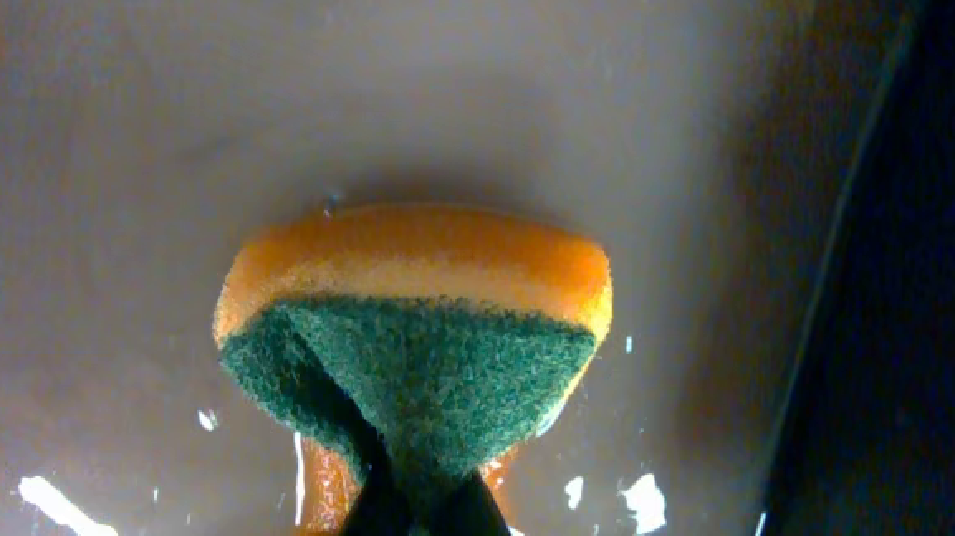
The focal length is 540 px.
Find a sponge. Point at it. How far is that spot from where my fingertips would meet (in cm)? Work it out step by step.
Where the fingertips would meet: pixel (425, 472), depth ≈ 9.5 cm
Sponge: pixel (414, 341), depth ≈ 7.6 cm
Forward = object depth - fingertip depth = 7.6 - 9.5 = -1.9 cm
Right of the fingertips ≈ -0.1 cm
Down from the fingertips ≈ -2.5 cm
Total distance = sqrt(forward^2 + right^2 + down^2) = sqrt((-1.9)^2 + (-0.1)^2 + (-2.5)^2) = 3.1 cm
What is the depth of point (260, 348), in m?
0.08
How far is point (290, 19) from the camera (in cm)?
8.3
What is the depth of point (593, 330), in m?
0.08
